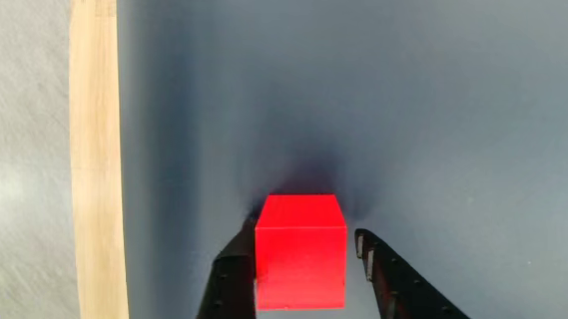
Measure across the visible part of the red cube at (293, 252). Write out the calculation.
Actual size ≈ 3.5 cm
Edge pixels: (255, 252), (346, 252)
Apparent size = 346 − 255 = 91 px
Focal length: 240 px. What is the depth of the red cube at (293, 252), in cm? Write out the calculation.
Distance = focal length × actual size ÷ apparent size = 240 × 3.5 ÷ 91 = 9.2 cm
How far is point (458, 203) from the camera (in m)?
0.134
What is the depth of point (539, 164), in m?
0.132
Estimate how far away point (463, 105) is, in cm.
12.9
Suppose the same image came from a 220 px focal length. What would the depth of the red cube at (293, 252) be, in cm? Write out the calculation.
Distance = focal length × actual size ÷ apparent size = 220 × 3.5 ÷ 91 = 8.5 cm
